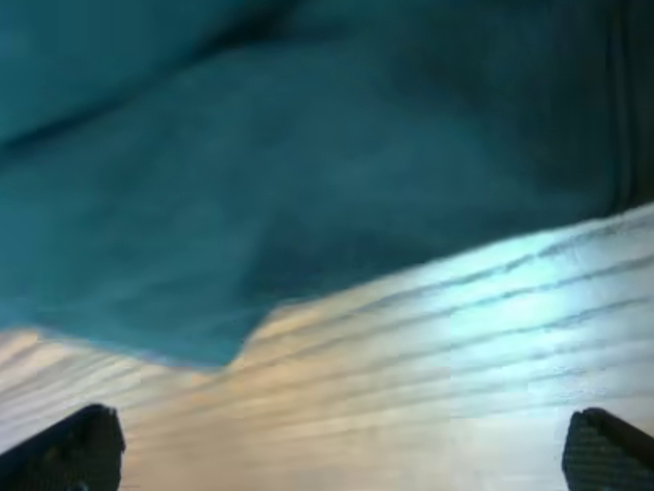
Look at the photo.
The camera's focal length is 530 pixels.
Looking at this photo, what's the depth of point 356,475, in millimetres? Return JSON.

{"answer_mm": 204}

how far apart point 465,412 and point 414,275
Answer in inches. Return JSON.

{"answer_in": 2.1}

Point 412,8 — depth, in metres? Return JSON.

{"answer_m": 0.108}

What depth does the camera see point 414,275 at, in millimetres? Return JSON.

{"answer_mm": 144}

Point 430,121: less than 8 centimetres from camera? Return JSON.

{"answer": false}

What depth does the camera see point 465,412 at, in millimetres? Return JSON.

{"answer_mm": 165}

